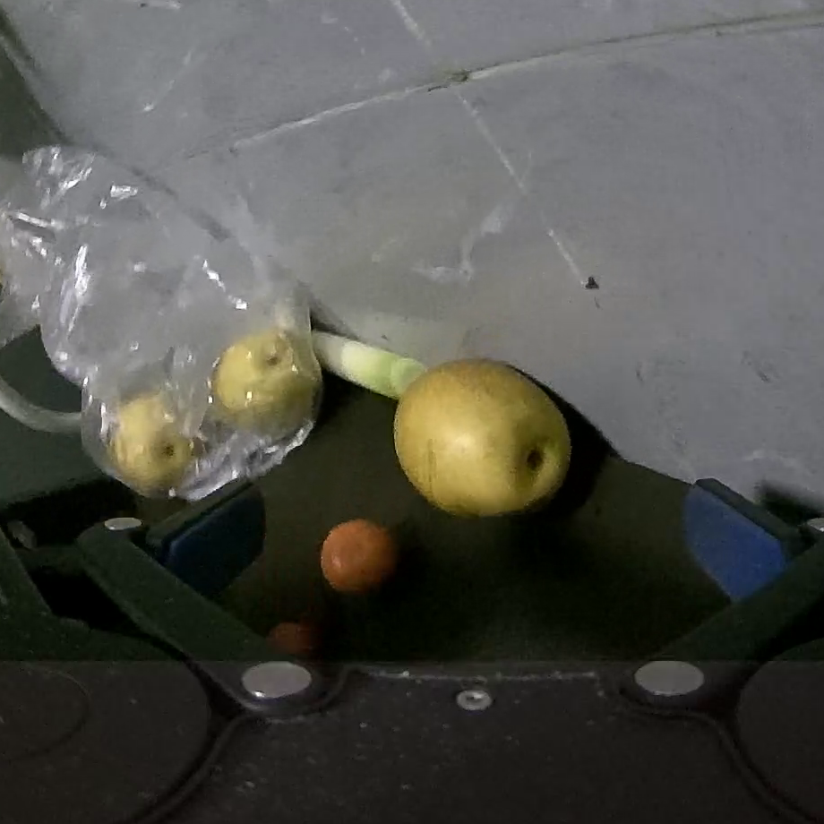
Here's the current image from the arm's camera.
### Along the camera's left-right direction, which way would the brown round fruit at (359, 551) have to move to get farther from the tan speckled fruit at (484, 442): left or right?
left

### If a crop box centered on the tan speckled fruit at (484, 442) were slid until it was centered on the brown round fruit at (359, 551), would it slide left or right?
left

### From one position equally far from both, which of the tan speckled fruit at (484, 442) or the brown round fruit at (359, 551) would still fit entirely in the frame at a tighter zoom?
the brown round fruit

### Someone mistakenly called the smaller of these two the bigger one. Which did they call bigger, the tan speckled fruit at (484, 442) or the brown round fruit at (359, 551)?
the brown round fruit

